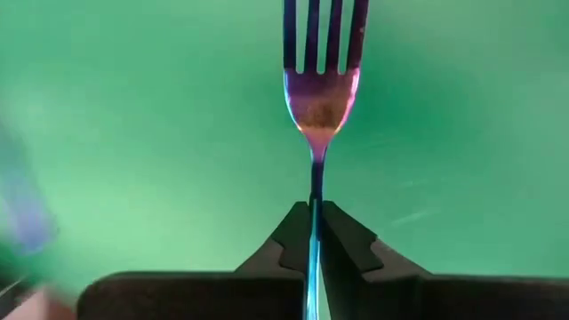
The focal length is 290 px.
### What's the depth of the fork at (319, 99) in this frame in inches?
About 3.7 inches

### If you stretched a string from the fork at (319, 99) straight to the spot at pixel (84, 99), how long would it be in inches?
About 5.4 inches

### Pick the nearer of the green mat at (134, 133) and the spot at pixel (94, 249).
The green mat at (134, 133)

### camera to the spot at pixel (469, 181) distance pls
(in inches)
About 5.1 inches

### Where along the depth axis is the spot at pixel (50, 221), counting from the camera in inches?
About 8.1 inches

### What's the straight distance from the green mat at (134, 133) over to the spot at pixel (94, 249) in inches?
About 4.3 inches

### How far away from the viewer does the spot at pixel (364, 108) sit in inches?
About 5.0 inches

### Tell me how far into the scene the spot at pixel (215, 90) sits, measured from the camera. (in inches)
About 5.5 inches

